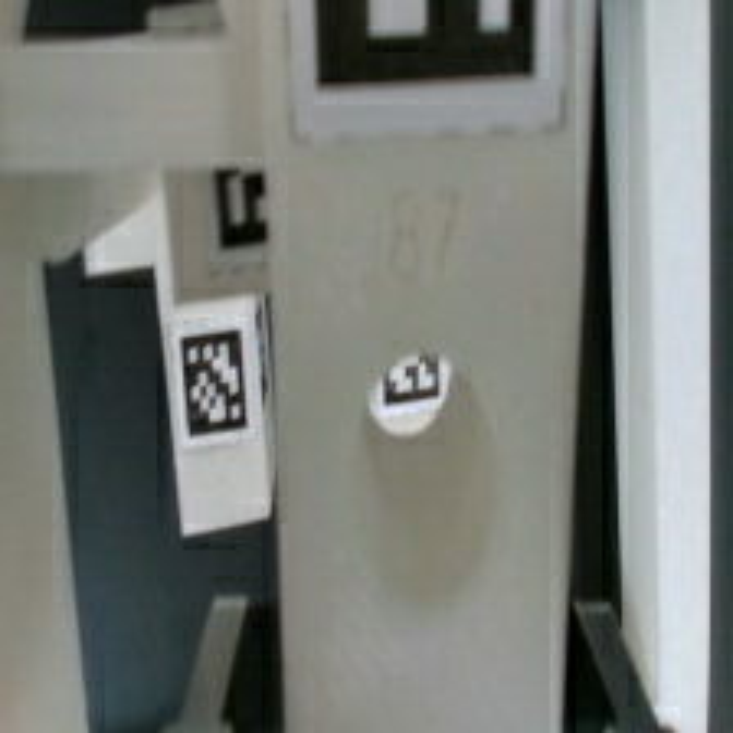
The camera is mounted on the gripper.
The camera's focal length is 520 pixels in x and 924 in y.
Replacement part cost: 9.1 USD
- Which is farther from the spot the photo was taken from, point x=194, y=250 or the spot @ x=214, y=394?
- the spot @ x=214, y=394
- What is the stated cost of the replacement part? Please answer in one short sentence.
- The replacement part costs 9.1 USD.
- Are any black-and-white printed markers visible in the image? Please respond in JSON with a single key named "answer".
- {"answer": "yes"}
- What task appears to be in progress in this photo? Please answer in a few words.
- Possibly handling or assembling marked parts
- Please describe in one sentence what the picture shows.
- A pale, flat piece bearing a handwritten number, a round hole and part of a black-and-white marker stands in front of the camera, with other pale pieces and printed markers around it and the tips of two gripper fingers at the bottom.
